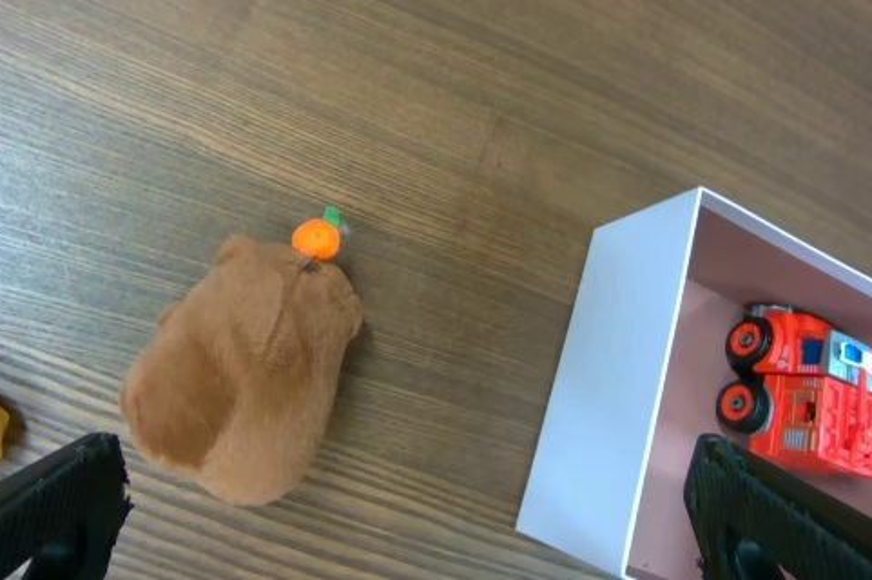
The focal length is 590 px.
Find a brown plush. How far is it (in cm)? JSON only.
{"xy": [229, 392], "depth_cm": 21.8}
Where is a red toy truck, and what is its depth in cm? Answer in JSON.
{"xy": [800, 401], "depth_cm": 33.8}
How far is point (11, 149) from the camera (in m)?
0.286
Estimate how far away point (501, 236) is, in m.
0.360
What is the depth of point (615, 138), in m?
0.405
